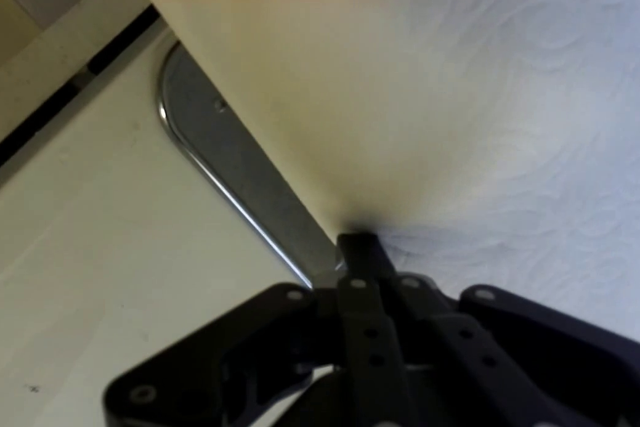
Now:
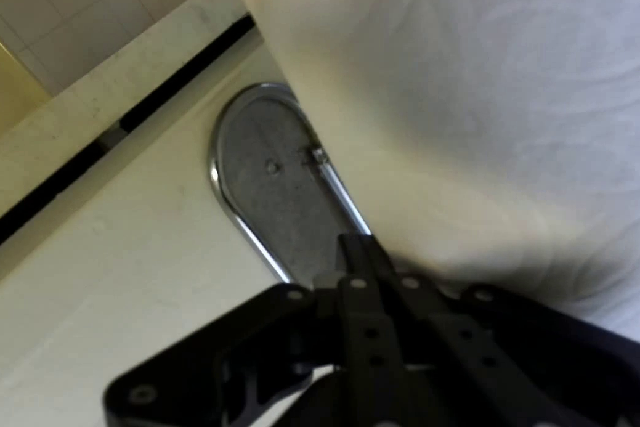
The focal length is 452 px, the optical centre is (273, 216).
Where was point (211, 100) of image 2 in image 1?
[158, 46]
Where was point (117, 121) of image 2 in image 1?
[85, 65]
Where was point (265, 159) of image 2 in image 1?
[212, 97]
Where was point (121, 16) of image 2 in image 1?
out of view
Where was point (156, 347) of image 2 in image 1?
[121, 255]
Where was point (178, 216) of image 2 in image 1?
[134, 148]
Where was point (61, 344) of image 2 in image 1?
[41, 251]
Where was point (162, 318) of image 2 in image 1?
[125, 233]
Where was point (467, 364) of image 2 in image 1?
on the gripper
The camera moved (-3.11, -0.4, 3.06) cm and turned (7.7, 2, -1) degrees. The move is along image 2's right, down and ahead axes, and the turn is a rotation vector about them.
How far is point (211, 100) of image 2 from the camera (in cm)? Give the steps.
Same point in image 1: (158, 46)
Lens distortion: small
With the camera's turn undone = (158, 46) rotated by (-7.7, -2, 1) degrees = (148, 109)
Parallax in x = 148 - 211 = -63 px
Pixels from centre = 148 - 273 = -125 px
Depth = (focal length * move right - pixels from centre * move ahead) / parallax = (452 * (-3.11) - (-125) * 3.06) / (-63) = (-1405.72 - (-382.5)) / (-63) = -1023.22 / (-63) = 16.2 cm
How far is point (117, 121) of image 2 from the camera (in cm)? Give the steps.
Same point in image 1: (85, 65)
Lens distortion: small
With the camera's turn undone = (85, 65) rotated by (-7.7, -2, 1) degrees = (75, 125)
Parallax in x = 75 - 117 = -42 px
Pixels from centre = 75 - 273 = -198 px
Depth = (focal length * move right - pixels from centre * move ahead) / parallax = (452 * (-3.11) - (-198) * 3.06) / (-42) = (-1405.72 - (-605.88)) / (-42) = -799.84 / (-42) = 19.0 cm
